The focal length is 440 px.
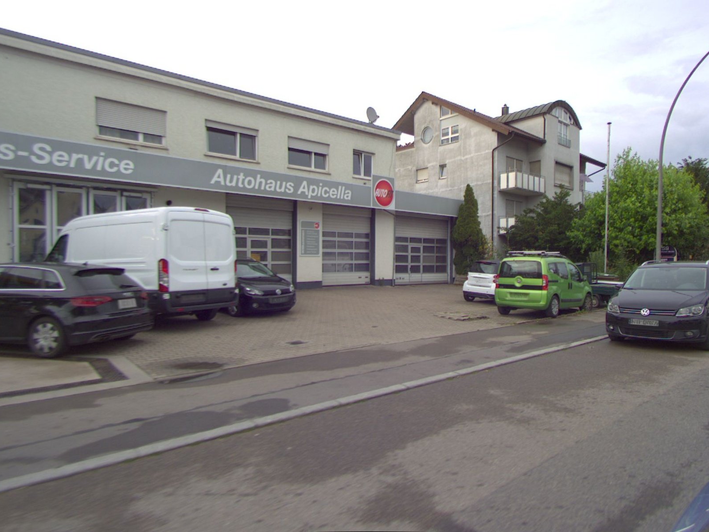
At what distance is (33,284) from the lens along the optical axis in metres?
7.66

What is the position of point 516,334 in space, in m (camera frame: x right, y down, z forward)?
(3.40, 1.39, 9.11)

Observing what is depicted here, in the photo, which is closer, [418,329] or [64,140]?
[418,329]

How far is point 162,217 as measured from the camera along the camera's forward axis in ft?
29.2

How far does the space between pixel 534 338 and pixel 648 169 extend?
18.7 m

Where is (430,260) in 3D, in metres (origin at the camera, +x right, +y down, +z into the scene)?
(4.12, -0.29, 23.44)

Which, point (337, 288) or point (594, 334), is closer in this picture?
point (594, 334)

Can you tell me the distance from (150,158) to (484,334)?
36.5 ft

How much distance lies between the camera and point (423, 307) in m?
13.7

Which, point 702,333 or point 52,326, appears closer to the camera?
point 52,326

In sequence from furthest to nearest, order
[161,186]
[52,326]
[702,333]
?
[161,186] → [702,333] → [52,326]

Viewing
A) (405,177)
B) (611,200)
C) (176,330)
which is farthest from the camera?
(405,177)

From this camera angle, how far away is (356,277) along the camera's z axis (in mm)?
20496

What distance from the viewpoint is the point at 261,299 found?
1124cm

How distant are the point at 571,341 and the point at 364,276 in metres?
12.8

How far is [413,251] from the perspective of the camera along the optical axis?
22.6 m

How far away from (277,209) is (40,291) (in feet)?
37.2

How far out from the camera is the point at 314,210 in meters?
18.6

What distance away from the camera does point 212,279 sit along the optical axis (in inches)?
381

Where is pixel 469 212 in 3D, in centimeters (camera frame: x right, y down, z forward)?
(606, -272, 2285)

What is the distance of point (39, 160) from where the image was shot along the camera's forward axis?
39.7 feet

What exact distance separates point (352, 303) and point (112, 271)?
25.2ft

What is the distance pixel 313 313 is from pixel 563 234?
18365 mm
